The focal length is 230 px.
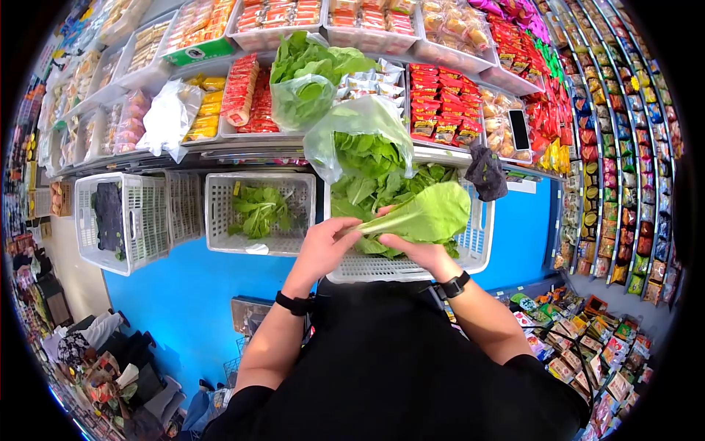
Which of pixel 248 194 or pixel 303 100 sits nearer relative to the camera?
pixel 303 100

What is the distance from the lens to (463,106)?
0.647 meters

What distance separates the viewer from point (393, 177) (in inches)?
32.33

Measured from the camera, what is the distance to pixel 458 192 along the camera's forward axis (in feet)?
1.049

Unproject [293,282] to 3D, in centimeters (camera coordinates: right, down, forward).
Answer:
(-10.1, 13.2, 40.0)

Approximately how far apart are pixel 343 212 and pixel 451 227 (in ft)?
1.852

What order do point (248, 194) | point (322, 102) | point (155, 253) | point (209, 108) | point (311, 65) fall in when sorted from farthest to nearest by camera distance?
point (248, 194), point (155, 253), point (209, 108), point (322, 102), point (311, 65)

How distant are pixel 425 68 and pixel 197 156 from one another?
1068mm

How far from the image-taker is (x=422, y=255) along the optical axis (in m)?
0.376

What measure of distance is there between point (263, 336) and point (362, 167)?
0.459 metres

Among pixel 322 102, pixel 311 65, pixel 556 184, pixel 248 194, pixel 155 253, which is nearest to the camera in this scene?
pixel 311 65

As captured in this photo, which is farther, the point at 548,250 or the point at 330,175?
the point at 548,250

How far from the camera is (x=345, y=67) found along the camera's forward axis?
475 mm

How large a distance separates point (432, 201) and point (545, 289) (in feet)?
9.124

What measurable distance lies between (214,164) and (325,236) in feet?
3.530

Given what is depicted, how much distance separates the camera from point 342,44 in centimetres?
58.3

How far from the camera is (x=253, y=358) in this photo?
1.084 feet

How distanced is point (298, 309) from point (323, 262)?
0.342 ft

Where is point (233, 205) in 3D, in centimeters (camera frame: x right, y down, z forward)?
(-63.2, -3.5, 114.0)

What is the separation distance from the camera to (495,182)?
64.2 centimetres

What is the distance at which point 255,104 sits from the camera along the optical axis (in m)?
0.661

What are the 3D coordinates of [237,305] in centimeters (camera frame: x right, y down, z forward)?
(-79.7, 68.4, 139.6)
